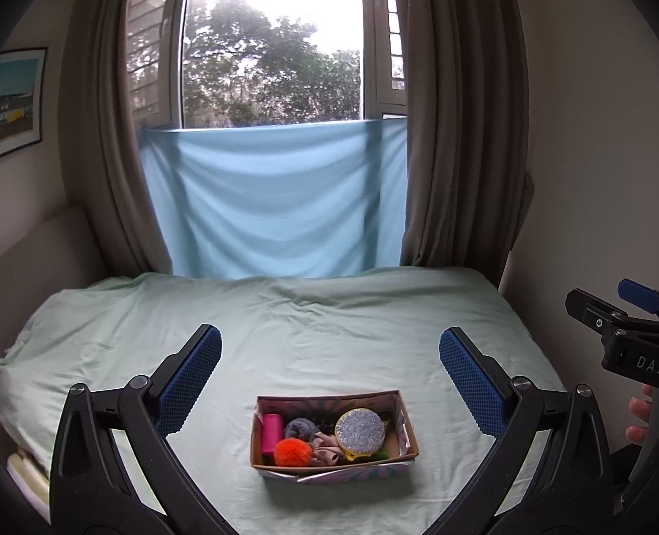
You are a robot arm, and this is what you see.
Q: Is an orange pom-pom in the frame? Answer in JSON.
A: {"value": true}
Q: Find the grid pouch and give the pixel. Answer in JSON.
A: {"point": null}
Q: What is the distance between the camera and the glittery round pouch? I need it in inches. Answer in JSON.
A: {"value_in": 17.8}
Q: 20 in: is point (406, 247) farther than that from the camera? Answer in JSON.
A: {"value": true}
Q: What's the depth to point (380, 75)? I need it in inches. Answer in JSON.
A: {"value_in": 33.7}
Q: distance from camera to the cardboard box? I need it in inches. Answer in JSON.
A: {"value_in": 16.5}
